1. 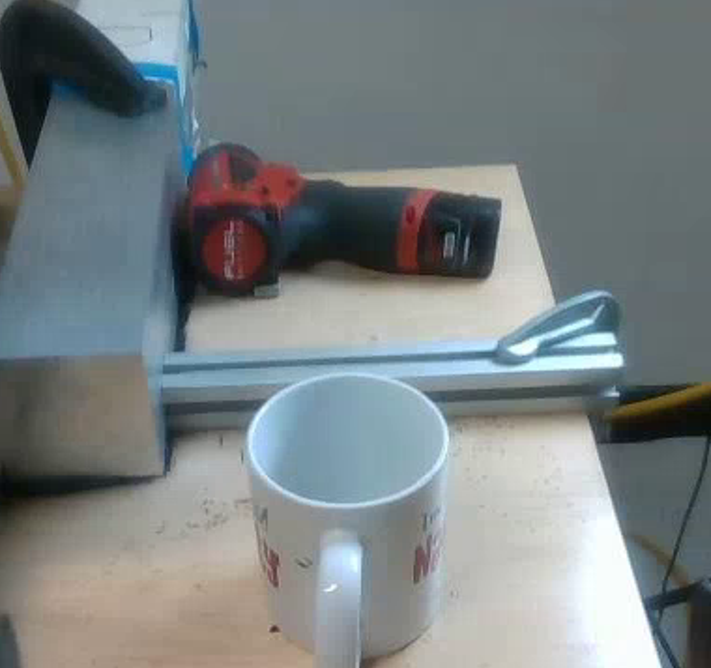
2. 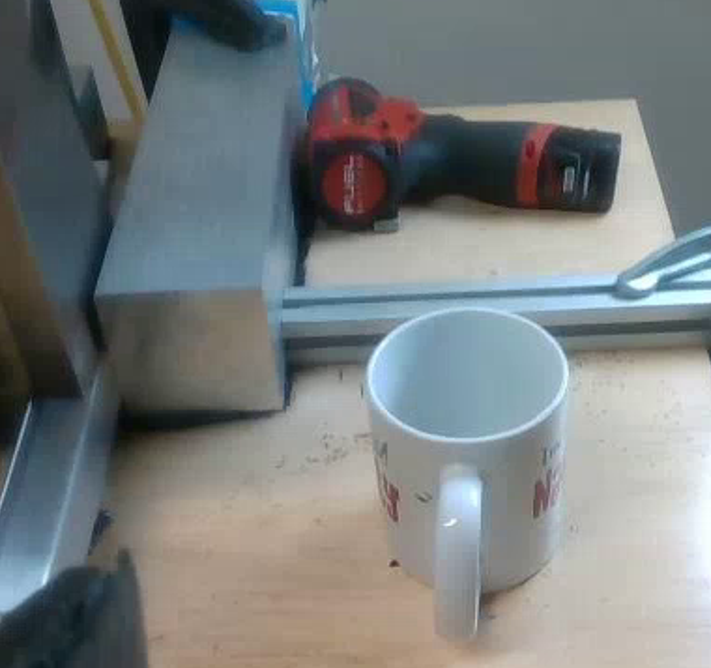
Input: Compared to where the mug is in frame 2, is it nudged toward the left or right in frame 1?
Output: Left.
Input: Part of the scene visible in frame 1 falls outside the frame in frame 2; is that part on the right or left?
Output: Right.
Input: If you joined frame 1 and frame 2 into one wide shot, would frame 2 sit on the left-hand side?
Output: Yes.
